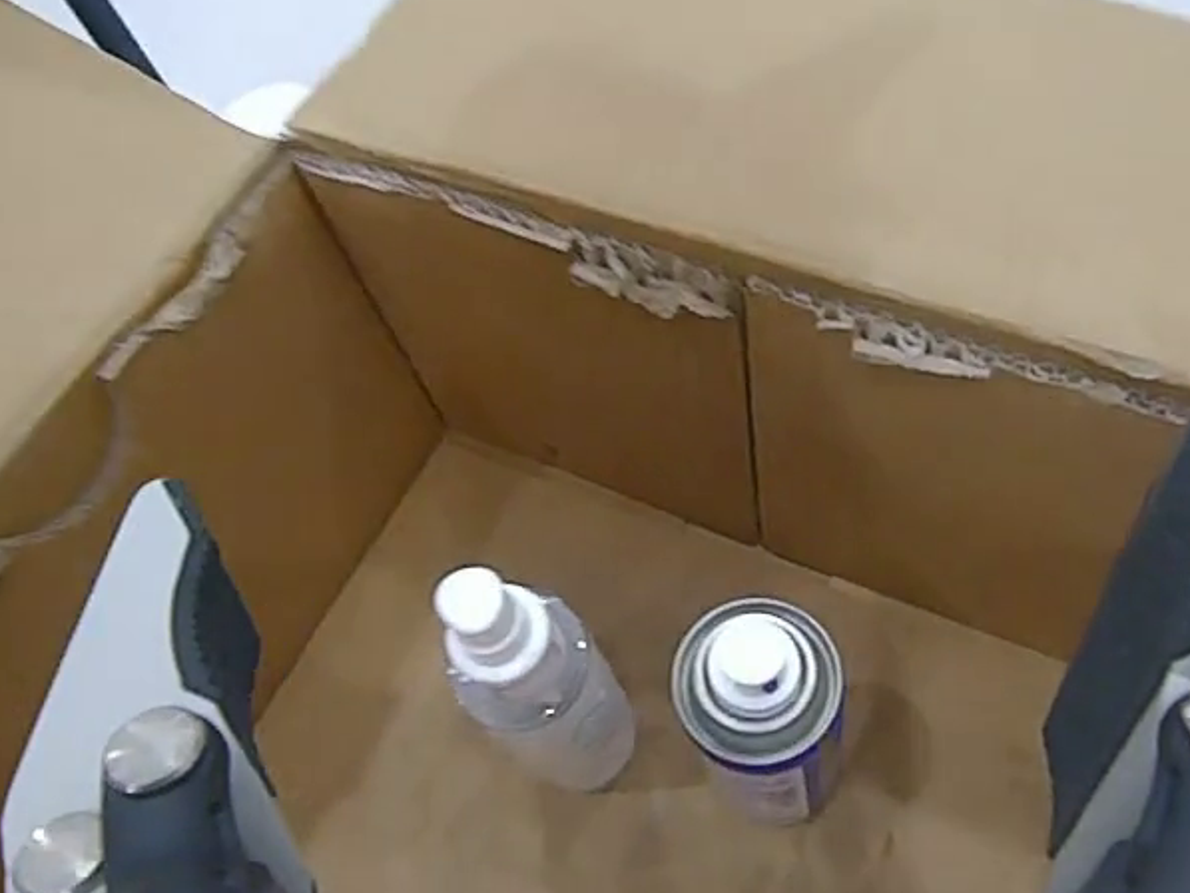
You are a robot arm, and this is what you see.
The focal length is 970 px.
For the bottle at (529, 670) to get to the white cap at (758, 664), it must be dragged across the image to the right.
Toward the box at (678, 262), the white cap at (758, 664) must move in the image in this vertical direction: up.
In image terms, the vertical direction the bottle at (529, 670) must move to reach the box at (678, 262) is up.
